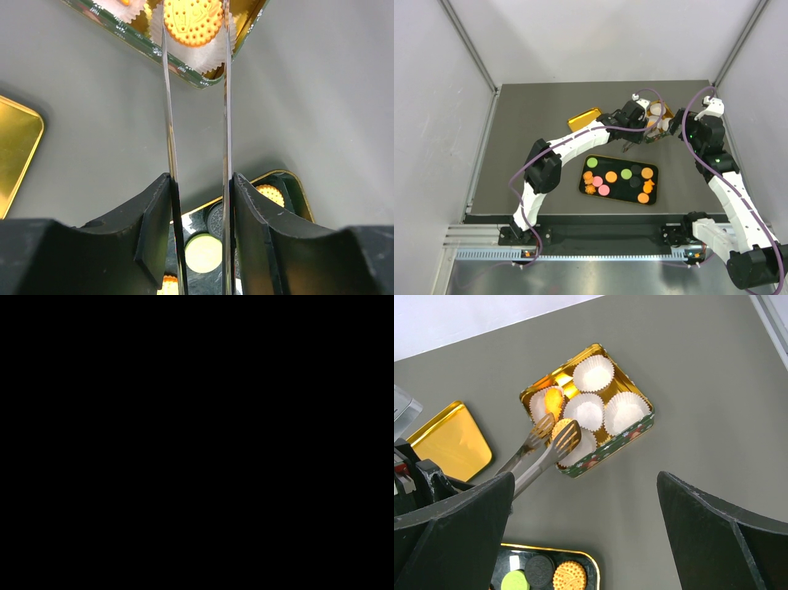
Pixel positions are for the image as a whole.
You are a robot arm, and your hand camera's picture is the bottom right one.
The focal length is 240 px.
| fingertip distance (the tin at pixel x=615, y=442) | 0.22 m |
